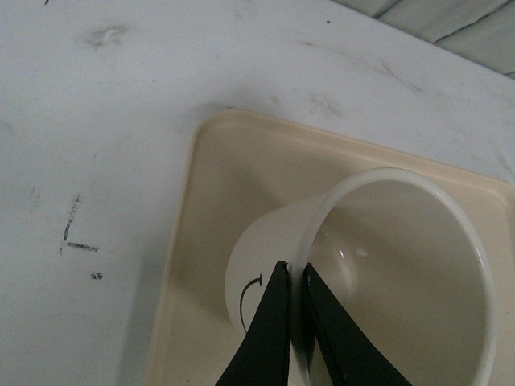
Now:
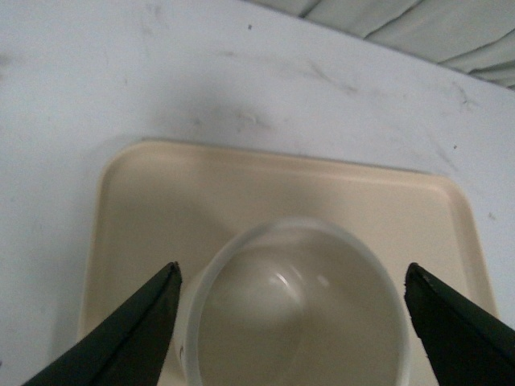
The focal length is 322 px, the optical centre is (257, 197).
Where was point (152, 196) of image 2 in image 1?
[234, 158]
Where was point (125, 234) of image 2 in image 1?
[210, 186]
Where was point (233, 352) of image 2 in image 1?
hidden
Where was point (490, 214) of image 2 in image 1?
out of view
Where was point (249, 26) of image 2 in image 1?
[328, 22]
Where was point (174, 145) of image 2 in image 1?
[257, 116]
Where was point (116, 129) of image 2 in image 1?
[207, 97]
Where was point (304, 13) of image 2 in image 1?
[378, 14]
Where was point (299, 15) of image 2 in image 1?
[374, 16]
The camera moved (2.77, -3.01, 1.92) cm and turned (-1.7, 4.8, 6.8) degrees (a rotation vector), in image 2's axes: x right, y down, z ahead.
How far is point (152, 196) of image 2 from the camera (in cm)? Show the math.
Match in image 1: (234, 158)
Lens distortion: small
With the camera's turn undone = (234, 158) rotated by (1.7, -4.8, -6.8) degrees = (201, 152)
Disparity in x = 201 - 152 = 49 px
Pixels from centre = 201 - 257 = -56 px
Depth = (focal length * move right - pixels from centre * move ahead) / disparity = (322 * 2.77 - (-56) * 1.92) / 49 = (891.94 - (-107.52)) / 49 = 999.46 / 49 = 20.4 cm
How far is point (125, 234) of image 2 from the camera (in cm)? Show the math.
Match in image 1: (210, 186)
Lens distortion: small
With the camera's turn undone = (210, 186) rotated by (1.7, -4.8, -6.8) degrees = (180, 184)
Disparity in x = 180 - 125 = 55 px
Pixels from centre = 180 - 257 = -77 px
Depth = (focal length * move right - pixels from centre * move ahead) / disparity = (322 * 2.77 - (-77) * 1.92) / 55 = (891.94 - (-147.84)) / 55 = 1039.78 / 55 = 18.9 cm
